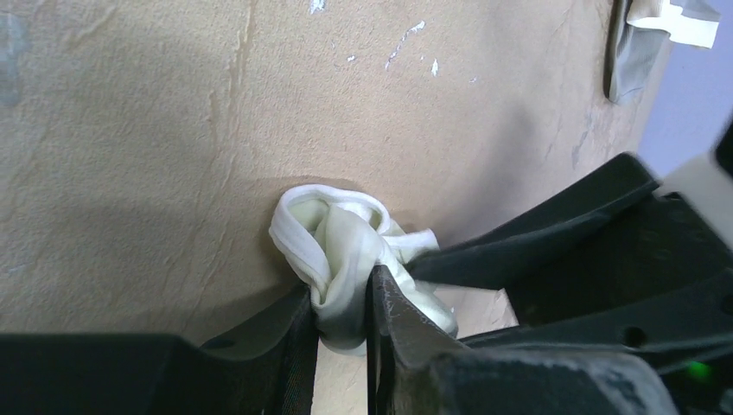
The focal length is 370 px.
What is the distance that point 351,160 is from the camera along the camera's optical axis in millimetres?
151

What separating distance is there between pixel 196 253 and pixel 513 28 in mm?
210

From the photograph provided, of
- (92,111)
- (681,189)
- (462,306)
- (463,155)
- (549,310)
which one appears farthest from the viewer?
(462,306)

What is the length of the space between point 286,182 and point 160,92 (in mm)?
48

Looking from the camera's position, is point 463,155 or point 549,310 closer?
point 549,310

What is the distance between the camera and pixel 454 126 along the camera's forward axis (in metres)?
0.20

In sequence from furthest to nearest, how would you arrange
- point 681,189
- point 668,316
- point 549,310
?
point 549,310
point 681,189
point 668,316

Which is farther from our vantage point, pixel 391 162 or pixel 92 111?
pixel 391 162

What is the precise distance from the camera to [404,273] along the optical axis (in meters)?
0.16

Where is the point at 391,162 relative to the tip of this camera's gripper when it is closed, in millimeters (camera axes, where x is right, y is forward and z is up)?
(17, 21, 47)

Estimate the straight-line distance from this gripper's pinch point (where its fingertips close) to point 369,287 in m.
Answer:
0.02

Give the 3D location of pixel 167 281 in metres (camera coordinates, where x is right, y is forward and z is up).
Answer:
(-0.061, 0.109, -0.021)

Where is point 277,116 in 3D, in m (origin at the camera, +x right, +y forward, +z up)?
(-0.031, 0.121, 0.031)

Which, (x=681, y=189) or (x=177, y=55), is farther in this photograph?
(x=681, y=189)

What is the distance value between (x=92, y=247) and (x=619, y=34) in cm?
43.6

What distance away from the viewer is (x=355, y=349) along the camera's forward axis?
140 mm

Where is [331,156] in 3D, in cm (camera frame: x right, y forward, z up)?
(-1.5, 14.2, 2.1)

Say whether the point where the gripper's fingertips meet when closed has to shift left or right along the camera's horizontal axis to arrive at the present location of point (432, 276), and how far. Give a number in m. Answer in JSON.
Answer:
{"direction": "right", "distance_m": 0.037}

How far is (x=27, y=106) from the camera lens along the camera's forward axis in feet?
0.26

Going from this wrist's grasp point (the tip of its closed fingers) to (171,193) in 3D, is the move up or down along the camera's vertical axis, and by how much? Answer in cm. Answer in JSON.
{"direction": "up", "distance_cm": 3.0}

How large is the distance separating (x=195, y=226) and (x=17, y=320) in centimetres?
4.4

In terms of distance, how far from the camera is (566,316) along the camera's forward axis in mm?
182

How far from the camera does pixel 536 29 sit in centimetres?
23.8

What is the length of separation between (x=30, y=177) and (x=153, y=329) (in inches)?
2.08

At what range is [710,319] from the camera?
128 millimetres

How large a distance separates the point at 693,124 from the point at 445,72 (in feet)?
2.19

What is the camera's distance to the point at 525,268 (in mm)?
194
